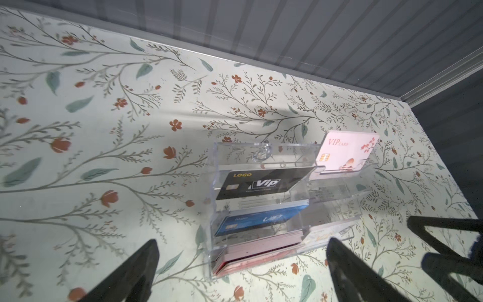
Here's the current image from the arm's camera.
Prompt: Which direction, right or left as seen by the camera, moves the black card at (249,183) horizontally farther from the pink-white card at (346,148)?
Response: left

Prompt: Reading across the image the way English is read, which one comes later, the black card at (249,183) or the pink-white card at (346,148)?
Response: the pink-white card

